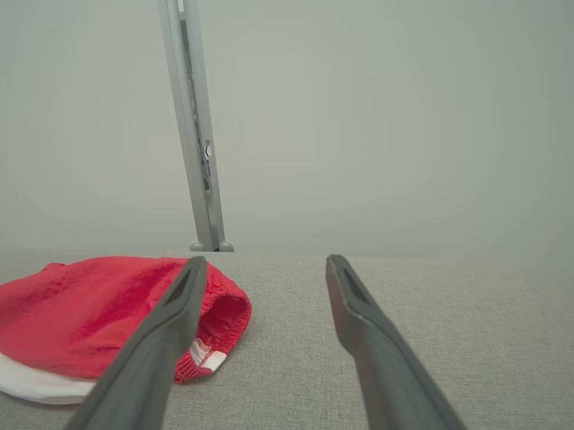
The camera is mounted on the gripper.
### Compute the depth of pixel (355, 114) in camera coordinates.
24.0 inches

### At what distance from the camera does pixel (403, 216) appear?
26.8 inches

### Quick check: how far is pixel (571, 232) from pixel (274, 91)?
27.2 inches

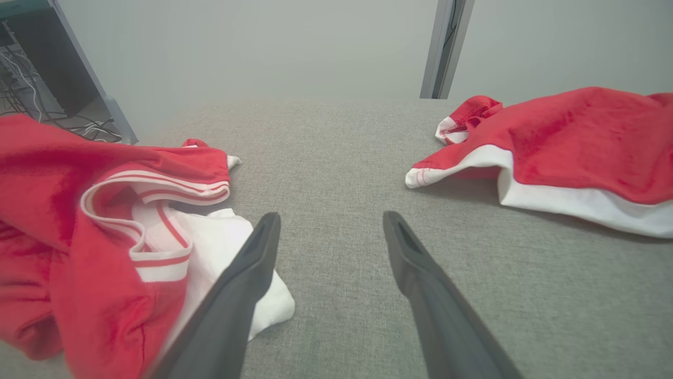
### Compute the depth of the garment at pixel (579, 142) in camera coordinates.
8.3 inches

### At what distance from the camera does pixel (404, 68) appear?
24.6 inches

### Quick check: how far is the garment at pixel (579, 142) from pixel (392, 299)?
8.3 inches

